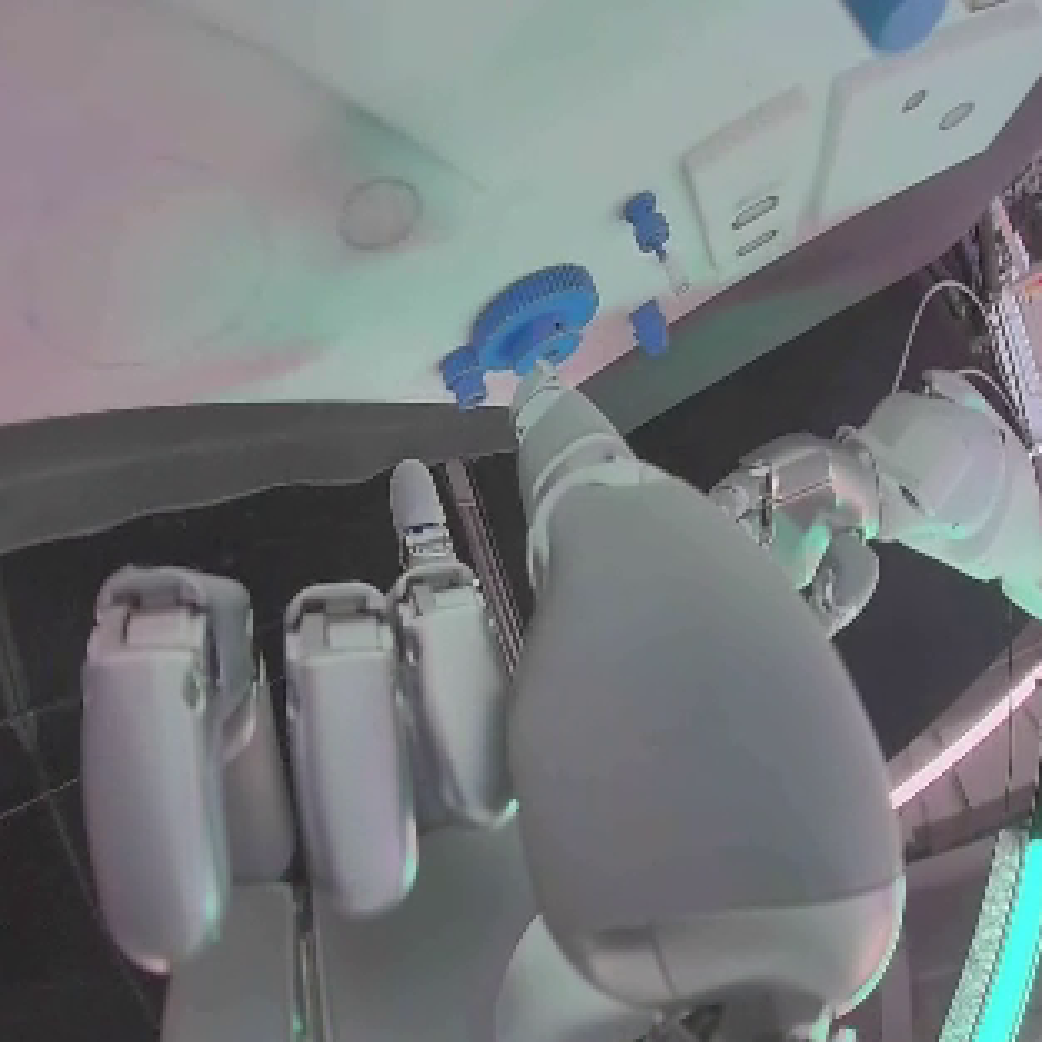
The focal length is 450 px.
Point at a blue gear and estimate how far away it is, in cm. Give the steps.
Pixel: (534, 321)
Edge pixels: (477, 352), (593, 294)
Apparent span = √((593 − 477)² + (352 − 294)²) = 130 px
True span ≈ 5.7 cm
Depth = focal length × true span ÷ apparent span = 450 × 5.7 ÷ 130 = 19.7 cm
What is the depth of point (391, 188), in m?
0.102
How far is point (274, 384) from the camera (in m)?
0.156
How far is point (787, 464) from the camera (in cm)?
27.3
